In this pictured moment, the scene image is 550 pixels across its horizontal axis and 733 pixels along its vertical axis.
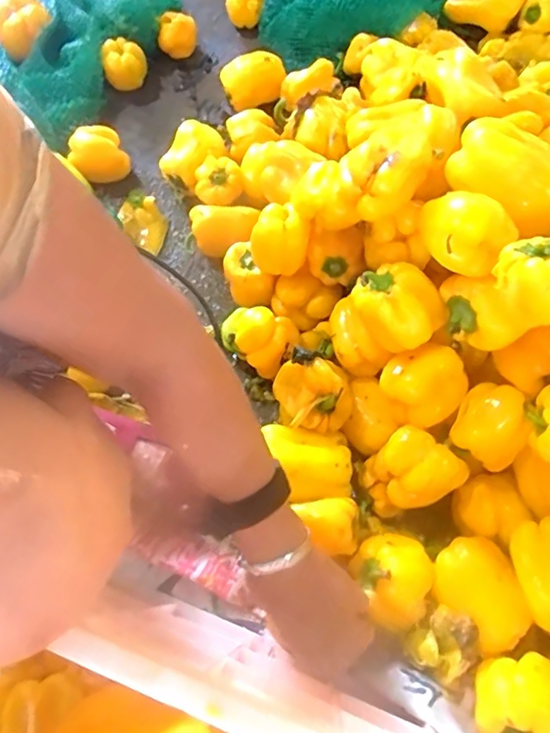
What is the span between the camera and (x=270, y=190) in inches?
25.71

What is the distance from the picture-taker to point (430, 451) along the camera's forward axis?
0.519 m

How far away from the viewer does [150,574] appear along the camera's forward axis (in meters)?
0.565

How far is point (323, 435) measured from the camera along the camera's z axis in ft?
1.912

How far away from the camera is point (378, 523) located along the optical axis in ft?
1.908

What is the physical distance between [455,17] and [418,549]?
0.833 m

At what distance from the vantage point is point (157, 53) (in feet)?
2.883

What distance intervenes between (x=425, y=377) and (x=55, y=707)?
1.321 feet

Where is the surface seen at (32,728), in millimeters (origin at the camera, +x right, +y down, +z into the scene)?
(-167, 249, 376)

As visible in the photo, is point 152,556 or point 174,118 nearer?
point 152,556

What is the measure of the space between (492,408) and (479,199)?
0.194 metres

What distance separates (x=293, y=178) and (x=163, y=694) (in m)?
0.531

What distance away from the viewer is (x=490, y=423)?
1.665 feet

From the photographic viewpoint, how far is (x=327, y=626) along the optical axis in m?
0.467

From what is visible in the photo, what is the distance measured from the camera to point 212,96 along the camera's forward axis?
86.4cm

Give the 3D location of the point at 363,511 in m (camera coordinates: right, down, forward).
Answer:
(0.093, 0.153, 0.578)

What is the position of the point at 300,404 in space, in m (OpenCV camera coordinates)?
(0.027, 0.041, 0.583)

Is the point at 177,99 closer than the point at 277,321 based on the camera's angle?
No

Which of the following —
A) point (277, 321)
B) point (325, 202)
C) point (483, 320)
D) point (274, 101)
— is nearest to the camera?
point (483, 320)

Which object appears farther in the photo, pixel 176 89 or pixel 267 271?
pixel 176 89

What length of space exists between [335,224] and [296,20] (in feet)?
1.511

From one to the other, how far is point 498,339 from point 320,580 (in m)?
0.266

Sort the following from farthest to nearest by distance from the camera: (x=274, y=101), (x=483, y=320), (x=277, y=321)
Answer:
1. (x=274, y=101)
2. (x=277, y=321)
3. (x=483, y=320)
